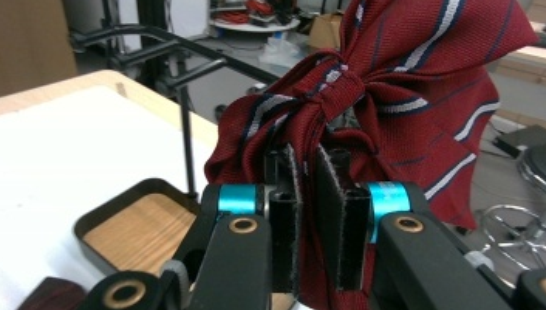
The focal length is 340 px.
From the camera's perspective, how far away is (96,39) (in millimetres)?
234

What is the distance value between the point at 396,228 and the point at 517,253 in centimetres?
143.9

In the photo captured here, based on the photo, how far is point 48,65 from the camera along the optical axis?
1.713 meters

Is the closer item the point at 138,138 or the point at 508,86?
the point at 138,138

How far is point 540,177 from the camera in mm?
918

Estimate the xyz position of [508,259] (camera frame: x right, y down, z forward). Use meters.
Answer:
(0.814, 0.362, 1.162)

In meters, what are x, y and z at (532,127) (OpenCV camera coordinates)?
(1.523, -0.158, 1.977)

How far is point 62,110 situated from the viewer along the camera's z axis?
1.611 ft

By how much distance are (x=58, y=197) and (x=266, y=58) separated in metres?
2.310

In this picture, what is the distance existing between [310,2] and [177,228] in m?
3.197

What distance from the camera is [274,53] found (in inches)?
101.85

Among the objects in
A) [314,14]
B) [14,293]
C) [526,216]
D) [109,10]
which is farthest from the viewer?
[314,14]

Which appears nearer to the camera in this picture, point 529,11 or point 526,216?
point 526,216

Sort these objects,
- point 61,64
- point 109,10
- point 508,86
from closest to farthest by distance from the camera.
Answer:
point 109,10 < point 508,86 < point 61,64

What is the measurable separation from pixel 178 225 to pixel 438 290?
1.012 feet

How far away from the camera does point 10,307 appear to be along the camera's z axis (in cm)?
25.8

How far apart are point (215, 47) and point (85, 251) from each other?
247.5 cm

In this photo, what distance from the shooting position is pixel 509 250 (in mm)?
1193

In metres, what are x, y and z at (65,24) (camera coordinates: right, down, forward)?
(-1.058, -0.667, 1.698)

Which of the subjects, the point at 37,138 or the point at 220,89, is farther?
the point at 220,89

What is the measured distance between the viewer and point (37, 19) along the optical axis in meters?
1.594

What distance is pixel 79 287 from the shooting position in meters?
0.263

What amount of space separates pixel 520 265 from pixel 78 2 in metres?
2.518
